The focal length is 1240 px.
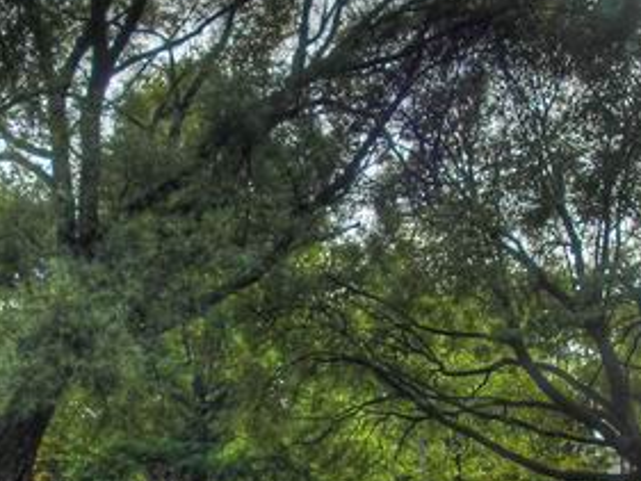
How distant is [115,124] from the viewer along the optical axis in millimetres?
26270

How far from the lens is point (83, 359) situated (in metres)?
20.9

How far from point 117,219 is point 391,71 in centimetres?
714

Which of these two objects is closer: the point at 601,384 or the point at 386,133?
the point at 386,133

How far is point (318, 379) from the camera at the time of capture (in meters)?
32.0

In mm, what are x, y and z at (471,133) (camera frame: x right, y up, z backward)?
(3397, 2433, -28374)

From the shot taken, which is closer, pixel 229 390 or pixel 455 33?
pixel 455 33

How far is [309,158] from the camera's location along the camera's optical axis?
987 inches

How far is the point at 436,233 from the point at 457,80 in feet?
11.4

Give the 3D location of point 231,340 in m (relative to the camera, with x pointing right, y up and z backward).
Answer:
(-2.09, -2.36, -29.08)

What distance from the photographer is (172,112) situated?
28822 millimetres

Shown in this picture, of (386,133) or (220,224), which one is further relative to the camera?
(386,133)

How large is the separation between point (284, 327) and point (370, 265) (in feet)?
8.49

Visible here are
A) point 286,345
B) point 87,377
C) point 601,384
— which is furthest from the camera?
point 601,384

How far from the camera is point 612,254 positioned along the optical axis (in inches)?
1224

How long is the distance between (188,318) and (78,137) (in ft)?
14.7

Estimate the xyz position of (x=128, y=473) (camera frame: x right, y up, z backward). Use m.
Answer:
(-9.58, -11.64, -61.63)

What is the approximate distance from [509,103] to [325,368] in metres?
8.18

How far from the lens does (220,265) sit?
23.3 meters

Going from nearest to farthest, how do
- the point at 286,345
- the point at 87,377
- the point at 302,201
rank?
the point at 87,377 < the point at 302,201 < the point at 286,345

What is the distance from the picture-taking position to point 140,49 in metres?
30.4

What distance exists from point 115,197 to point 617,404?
48.2ft

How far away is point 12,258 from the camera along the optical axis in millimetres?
23015
